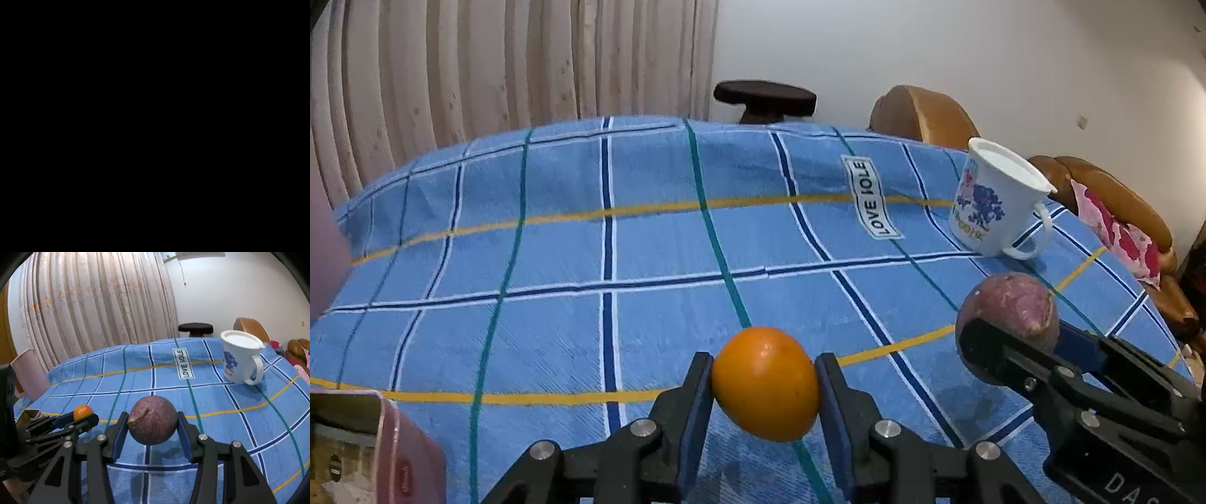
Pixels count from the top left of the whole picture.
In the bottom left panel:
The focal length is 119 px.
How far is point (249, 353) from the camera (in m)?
0.153
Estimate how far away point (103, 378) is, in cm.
32.8
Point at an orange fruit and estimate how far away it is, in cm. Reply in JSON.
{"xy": [83, 411], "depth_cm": 15.1}
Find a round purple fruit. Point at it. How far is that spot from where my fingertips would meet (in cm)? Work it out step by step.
Where the fingertips would meet: pixel (152, 417), depth ≈ 12.9 cm
Round purple fruit: pixel (153, 419), depth ≈ 9.1 cm
Ahead = object depth - fingertip depth = 9.1 - 12.9 = -3.8 cm
Right of the fingertips ≈ 0.0 cm
Down from the fingertips ≈ -0.9 cm
Total distance = √(ahead² + right² + down²) = √((-3.8)² + 0.0² + (-0.9)²) = 3.9 cm
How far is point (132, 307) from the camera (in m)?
1.324
